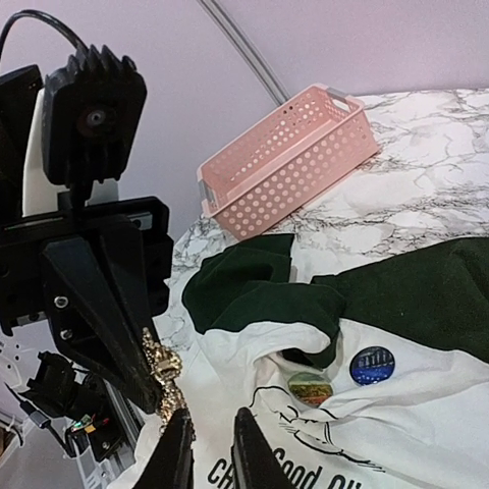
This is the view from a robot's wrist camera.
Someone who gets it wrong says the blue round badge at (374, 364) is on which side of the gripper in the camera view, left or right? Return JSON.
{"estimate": "left"}

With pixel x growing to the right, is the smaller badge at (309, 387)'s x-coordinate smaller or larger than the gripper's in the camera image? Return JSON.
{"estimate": "larger"}

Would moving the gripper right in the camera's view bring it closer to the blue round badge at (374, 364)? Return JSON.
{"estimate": "yes"}

